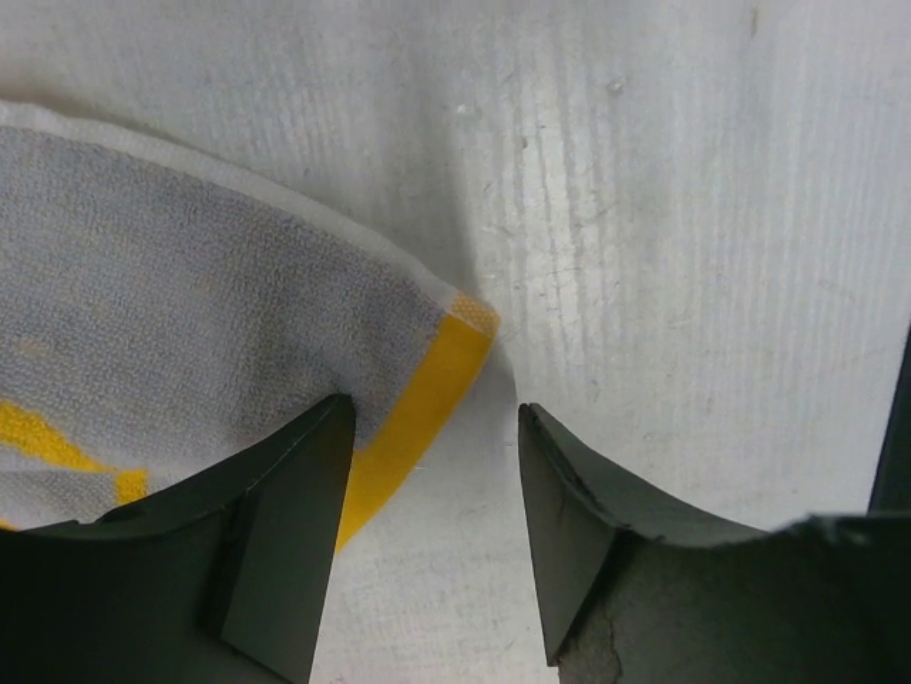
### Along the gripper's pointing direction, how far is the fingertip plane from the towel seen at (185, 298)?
approx. 0.012 m

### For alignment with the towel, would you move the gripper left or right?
left

